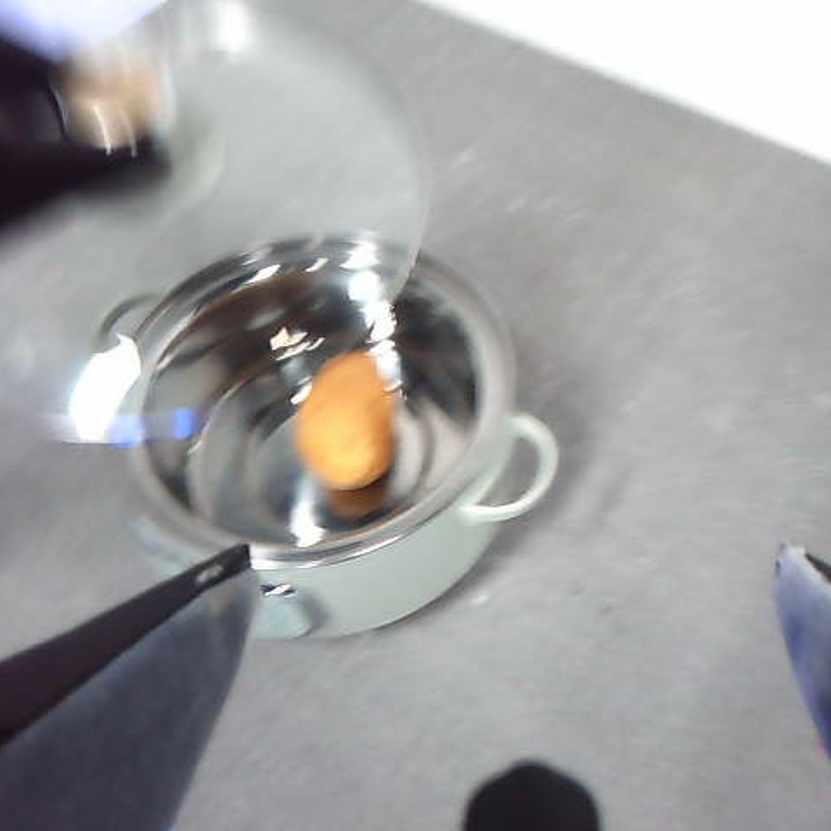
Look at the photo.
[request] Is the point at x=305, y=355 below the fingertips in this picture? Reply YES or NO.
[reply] NO
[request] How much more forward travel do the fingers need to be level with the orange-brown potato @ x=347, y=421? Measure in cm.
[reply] about 33.6 centimetres
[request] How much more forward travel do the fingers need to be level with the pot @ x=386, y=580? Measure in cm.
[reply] about 27.0 centimetres
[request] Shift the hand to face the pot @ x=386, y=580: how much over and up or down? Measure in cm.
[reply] left 7.6 centimetres, down 18.1 centimetres
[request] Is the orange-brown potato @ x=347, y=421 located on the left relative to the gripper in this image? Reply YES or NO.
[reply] YES
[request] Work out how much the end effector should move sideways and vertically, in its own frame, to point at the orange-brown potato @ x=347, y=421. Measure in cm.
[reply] left 10.7 centimetres, down 10.9 centimetres
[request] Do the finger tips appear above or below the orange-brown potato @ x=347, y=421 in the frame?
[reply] below
